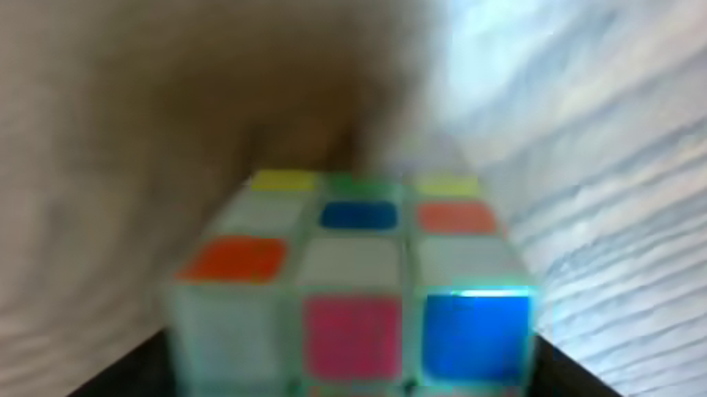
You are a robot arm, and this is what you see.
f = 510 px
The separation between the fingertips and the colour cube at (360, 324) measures 0.013m.
